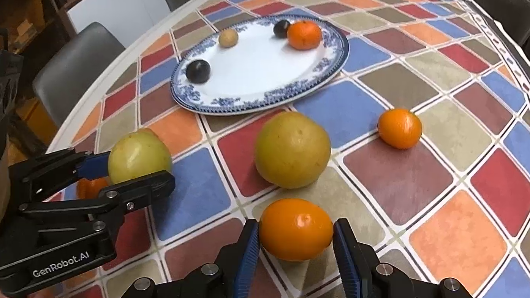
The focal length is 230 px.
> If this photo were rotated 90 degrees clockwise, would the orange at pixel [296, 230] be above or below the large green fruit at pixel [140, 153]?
below
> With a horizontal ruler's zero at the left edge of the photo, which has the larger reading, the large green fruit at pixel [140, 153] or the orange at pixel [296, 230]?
the orange
